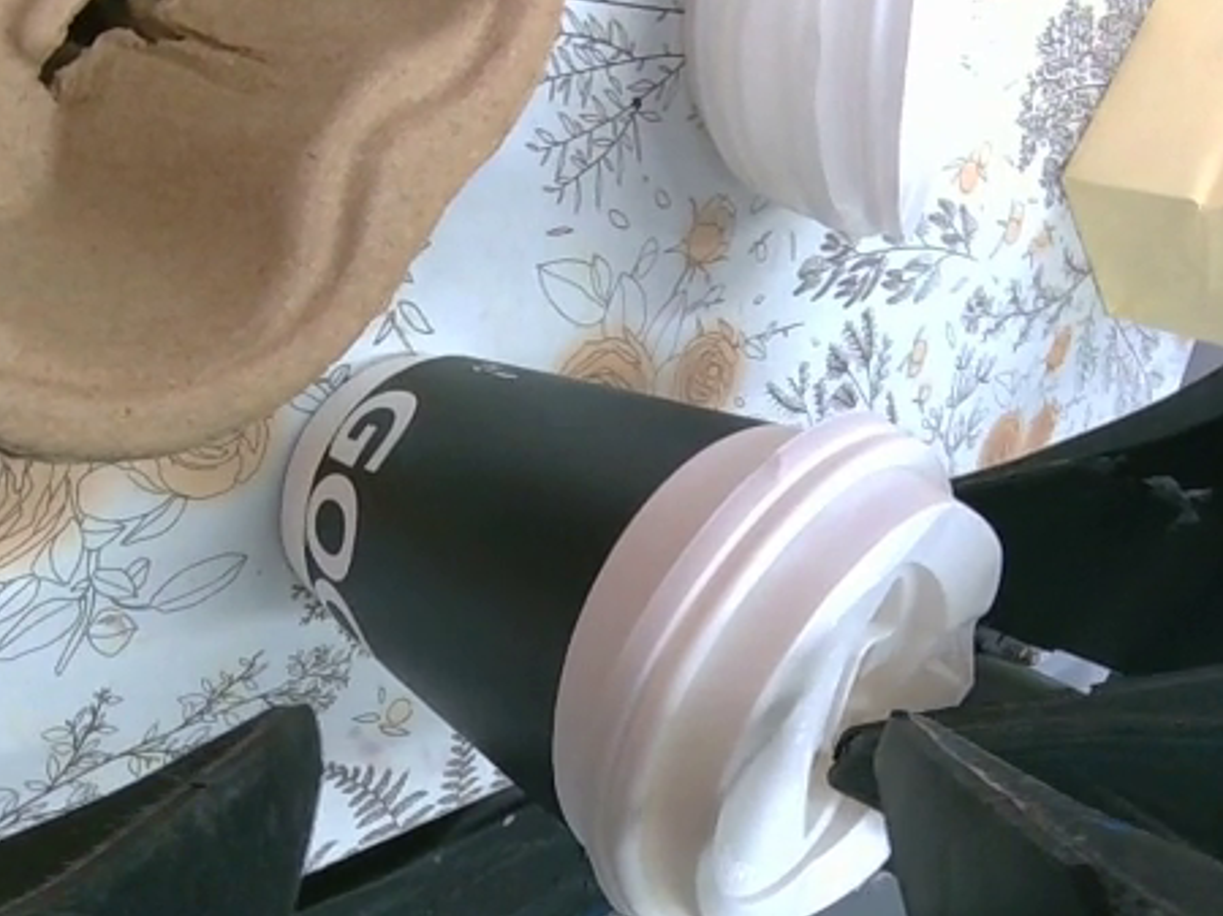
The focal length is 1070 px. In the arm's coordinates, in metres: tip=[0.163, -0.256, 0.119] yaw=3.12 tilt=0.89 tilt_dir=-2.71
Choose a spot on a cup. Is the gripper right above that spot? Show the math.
Cup: pixel (645, 599)
Going straight down, the gripper lands at: (599, 739)
Offset right in the image ≈ 0.008 m
Offset up in the image ≈ 0.020 m
Image right, in the arm's axes = (cos(yaw), sin(yaw)) = (cos(3.12), sin(3.12)) = (-1.000, 0.022)
Image up, in the arm's axes = (-sin(yaw), cos(yaw)) = (-0.022, -1.000)
Move = offset right × image right + offset up × image up = 0.008 × (-1.000, 0.022) + 0.020 × (-0.022, -1.000) = (-0.008, -0.020) m
New position = tip + move = (0.163, -0.256) + (-0.008, -0.020) = (0.155, -0.276) m
Length of the move = √((-0.008)² + (-0.020)²) = 0.022 m
Lined up (within 0.02 m)? 0.022 ≥ 0.02, so no
